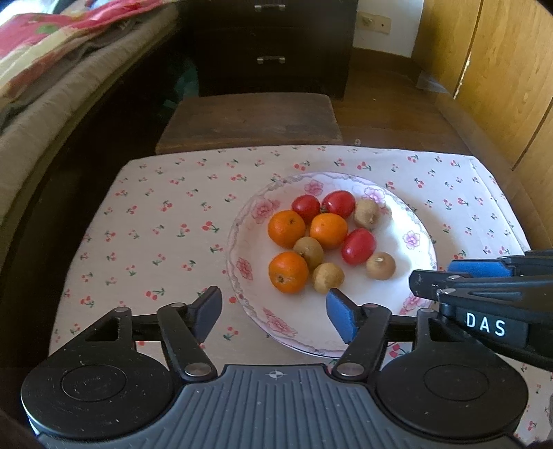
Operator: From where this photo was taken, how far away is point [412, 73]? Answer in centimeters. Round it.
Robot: 102 cm
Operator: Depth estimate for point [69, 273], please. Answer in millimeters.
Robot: 224 mm
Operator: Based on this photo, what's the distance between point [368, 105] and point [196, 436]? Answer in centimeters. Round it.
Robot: 106 cm
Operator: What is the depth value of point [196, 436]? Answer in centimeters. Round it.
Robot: 4 cm
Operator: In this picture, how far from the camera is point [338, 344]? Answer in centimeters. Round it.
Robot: 18 cm
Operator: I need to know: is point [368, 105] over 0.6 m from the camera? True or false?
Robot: true
